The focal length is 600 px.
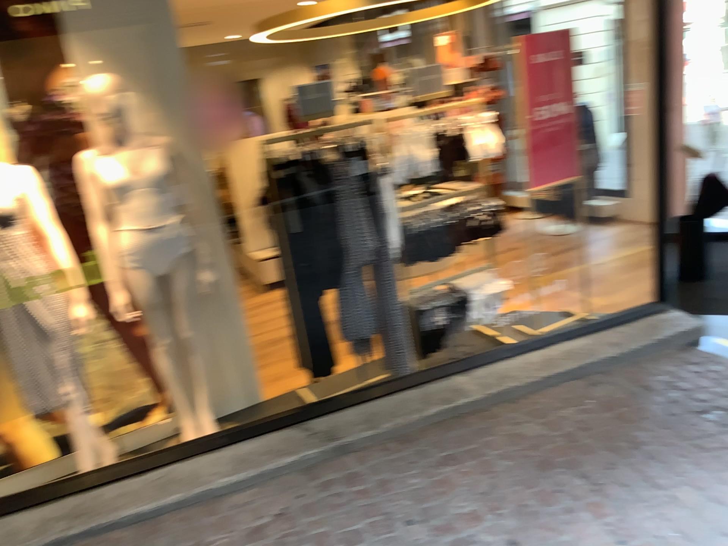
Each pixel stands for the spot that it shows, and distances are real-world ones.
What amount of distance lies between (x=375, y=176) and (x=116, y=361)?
1.59 meters

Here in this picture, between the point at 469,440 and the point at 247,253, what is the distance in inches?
51.7

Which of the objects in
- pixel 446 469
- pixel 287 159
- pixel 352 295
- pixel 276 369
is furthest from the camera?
pixel 276 369

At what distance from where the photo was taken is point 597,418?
2.68 meters

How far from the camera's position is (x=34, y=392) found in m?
2.50

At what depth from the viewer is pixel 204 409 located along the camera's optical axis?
334cm

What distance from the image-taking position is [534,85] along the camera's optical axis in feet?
10.9

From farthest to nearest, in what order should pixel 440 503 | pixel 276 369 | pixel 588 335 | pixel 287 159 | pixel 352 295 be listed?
pixel 276 369, pixel 588 335, pixel 352 295, pixel 287 159, pixel 440 503

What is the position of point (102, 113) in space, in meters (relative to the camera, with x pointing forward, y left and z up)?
(2.59, 1.10, 0.68)

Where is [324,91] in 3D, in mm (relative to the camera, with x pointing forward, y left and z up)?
(2896, 161, 876)

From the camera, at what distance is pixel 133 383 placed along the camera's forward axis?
3100mm

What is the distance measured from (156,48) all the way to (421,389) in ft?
6.68

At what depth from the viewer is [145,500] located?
88.7 inches

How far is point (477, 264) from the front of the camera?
10.9ft

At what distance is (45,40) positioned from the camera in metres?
2.59

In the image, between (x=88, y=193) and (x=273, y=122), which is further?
(x=273, y=122)

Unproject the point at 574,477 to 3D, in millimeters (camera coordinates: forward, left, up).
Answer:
(2285, -822, -775)

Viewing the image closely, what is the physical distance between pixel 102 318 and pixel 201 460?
843mm

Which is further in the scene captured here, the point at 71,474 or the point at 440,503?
the point at 71,474

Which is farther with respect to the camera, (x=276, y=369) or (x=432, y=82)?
(x=276, y=369)

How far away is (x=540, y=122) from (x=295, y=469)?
228cm

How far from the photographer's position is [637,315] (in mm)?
3551

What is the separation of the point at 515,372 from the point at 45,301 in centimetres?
217
